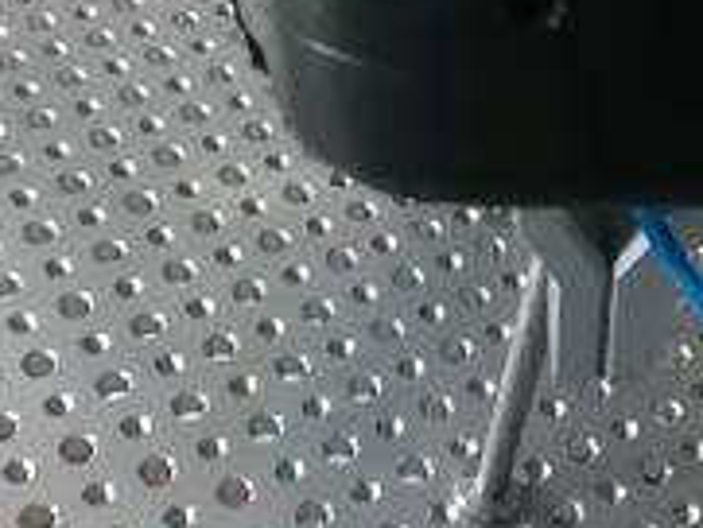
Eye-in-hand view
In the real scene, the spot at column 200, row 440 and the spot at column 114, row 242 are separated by 0.071 m, point to point.
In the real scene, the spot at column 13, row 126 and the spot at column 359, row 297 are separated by 0.117 m, point to point.
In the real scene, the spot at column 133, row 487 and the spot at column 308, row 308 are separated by 0.070 m, point to point.
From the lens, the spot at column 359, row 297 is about 0.339 m away.
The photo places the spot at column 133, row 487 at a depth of 0.296 m.
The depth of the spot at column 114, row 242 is 0.346 m.
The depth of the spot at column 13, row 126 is 0.371 m.
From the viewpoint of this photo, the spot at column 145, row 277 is 0.337 m away.
